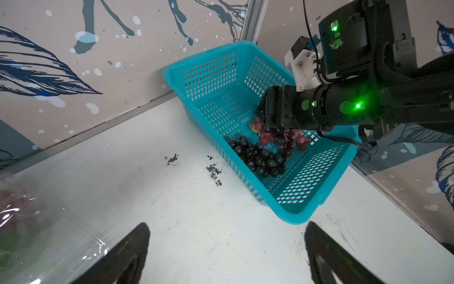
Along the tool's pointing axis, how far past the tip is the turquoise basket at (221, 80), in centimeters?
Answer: 39.4
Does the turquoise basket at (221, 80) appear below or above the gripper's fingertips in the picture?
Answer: above
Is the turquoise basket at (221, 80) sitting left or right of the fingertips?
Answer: left
